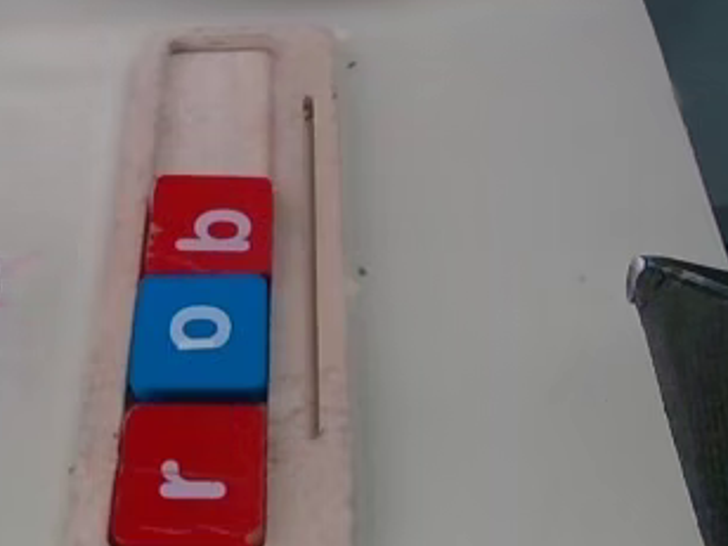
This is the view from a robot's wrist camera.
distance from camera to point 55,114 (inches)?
Roughly 9.9 in.
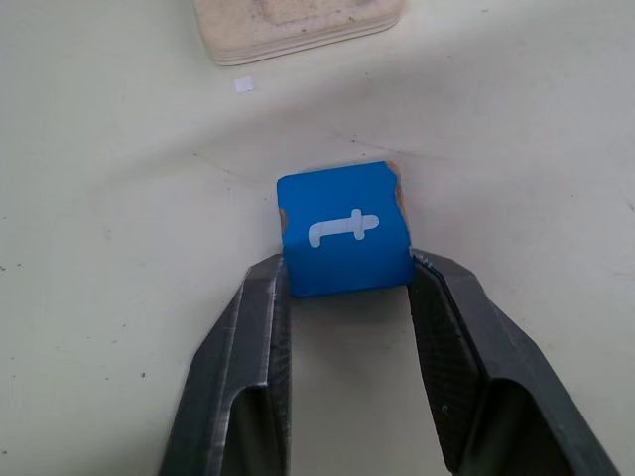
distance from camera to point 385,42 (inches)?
Roughly 4.8 in.
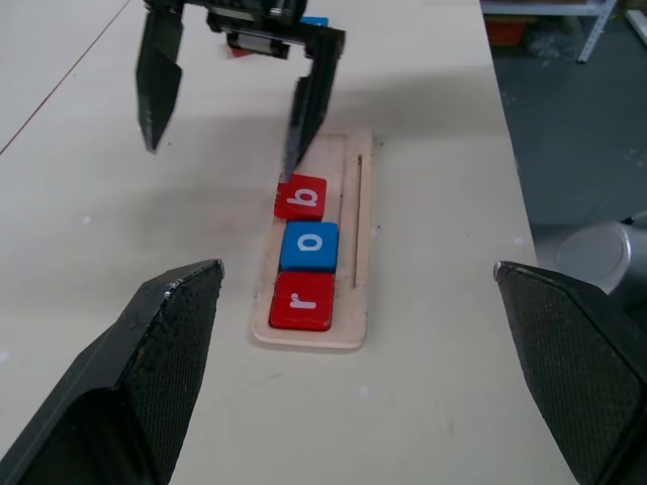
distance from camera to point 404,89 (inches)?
Roughly 12.5 in.
